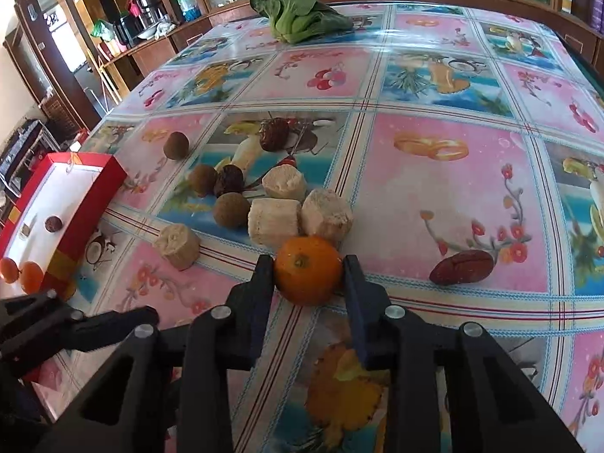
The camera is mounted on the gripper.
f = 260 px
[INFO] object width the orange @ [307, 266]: 2.9 cm
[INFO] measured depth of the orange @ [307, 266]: 10.4 cm
